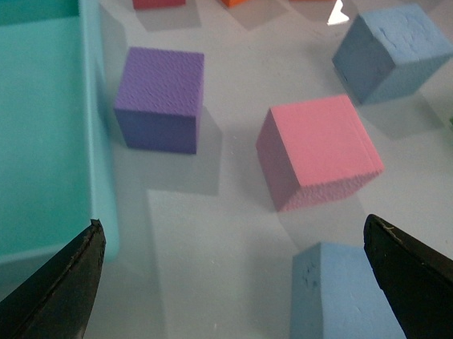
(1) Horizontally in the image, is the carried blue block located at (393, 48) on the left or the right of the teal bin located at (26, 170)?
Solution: right
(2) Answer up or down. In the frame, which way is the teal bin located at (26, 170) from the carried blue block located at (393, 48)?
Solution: down
